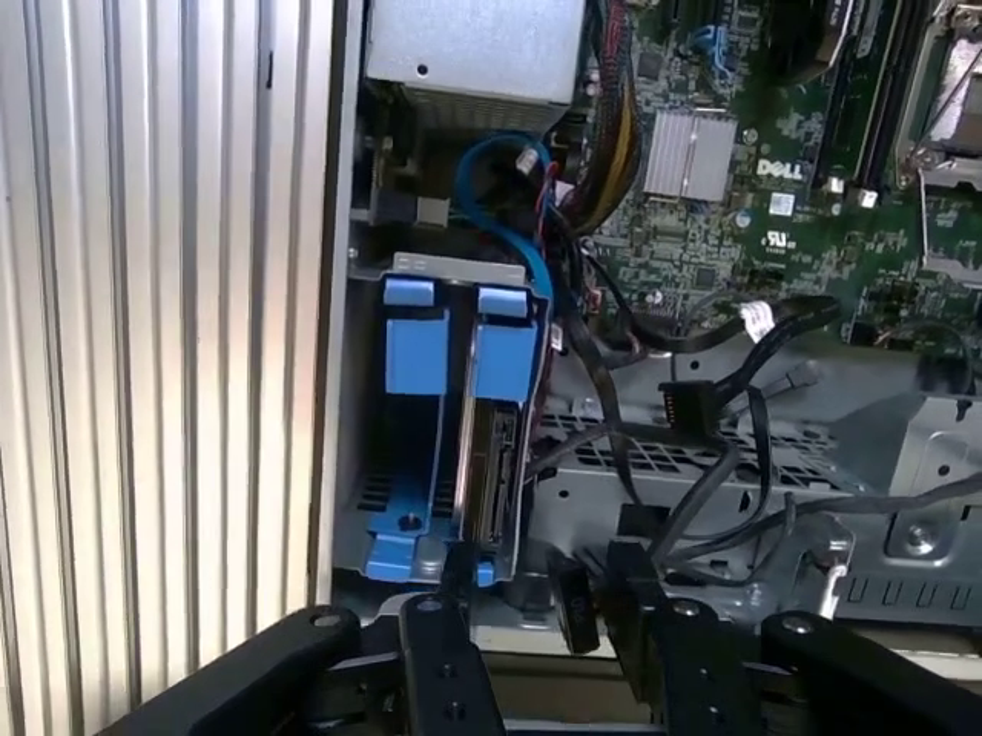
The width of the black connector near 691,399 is 0.014 metres.
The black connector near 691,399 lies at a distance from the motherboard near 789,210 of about 0.229 metres.
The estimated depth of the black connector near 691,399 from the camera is 0.160 metres.
